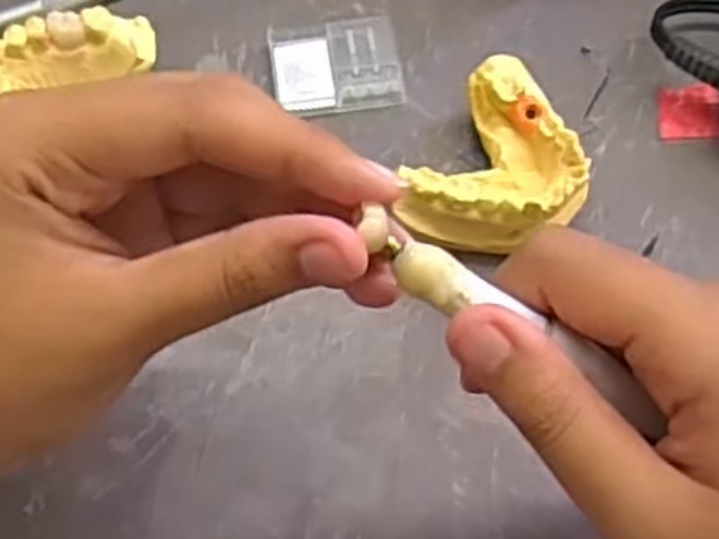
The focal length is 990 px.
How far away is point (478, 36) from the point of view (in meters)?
0.354

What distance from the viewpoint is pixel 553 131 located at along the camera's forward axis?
30.5 centimetres

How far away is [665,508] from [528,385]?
35 mm

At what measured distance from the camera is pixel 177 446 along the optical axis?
0.948ft

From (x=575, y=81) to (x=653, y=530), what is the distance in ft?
0.642

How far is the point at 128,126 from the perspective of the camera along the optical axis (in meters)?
0.192

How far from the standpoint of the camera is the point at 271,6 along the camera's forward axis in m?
0.364

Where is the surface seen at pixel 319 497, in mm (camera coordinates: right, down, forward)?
(-11, 65, 280)

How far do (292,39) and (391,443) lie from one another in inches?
6.01

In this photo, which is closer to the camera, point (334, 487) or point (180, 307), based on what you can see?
point (180, 307)

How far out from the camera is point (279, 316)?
0.305 m

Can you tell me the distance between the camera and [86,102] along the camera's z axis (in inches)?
7.56

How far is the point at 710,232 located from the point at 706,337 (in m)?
0.143

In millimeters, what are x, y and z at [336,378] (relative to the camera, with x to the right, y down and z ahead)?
(-7, 33, 297)

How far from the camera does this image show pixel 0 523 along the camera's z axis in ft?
0.913

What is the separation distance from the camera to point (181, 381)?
29.8cm

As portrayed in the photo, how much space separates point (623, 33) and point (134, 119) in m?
0.217

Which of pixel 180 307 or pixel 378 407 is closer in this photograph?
pixel 180 307

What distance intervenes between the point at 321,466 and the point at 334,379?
1.07 inches

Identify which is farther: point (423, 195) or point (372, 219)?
point (423, 195)

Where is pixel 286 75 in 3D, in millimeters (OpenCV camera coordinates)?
(-25, -66, 344)
